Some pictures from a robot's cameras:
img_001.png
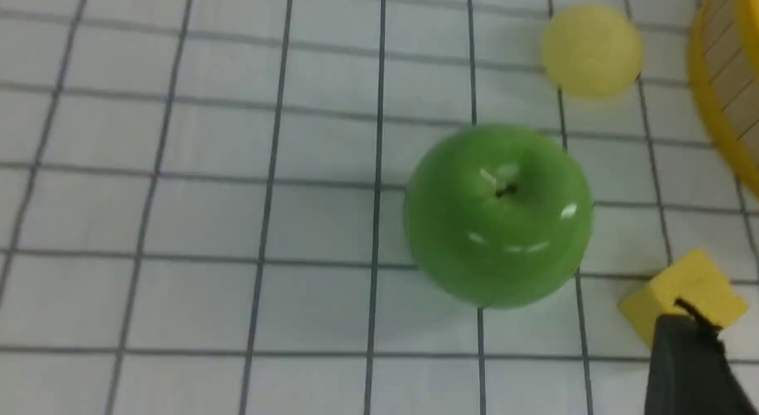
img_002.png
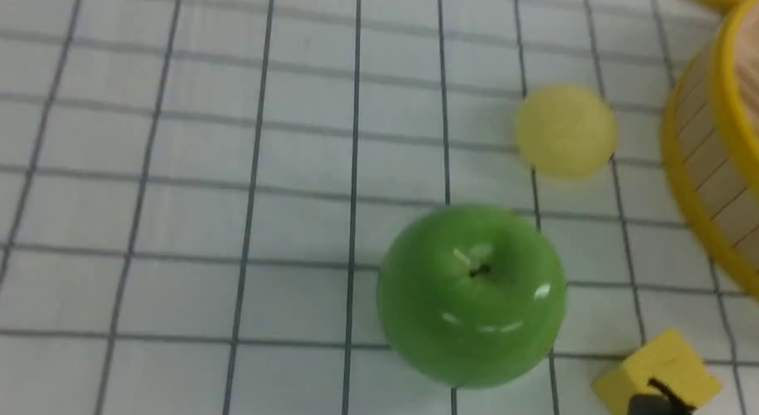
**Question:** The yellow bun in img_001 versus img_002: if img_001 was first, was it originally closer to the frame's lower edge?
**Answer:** No.

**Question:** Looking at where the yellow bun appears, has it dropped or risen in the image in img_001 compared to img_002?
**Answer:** Risen.

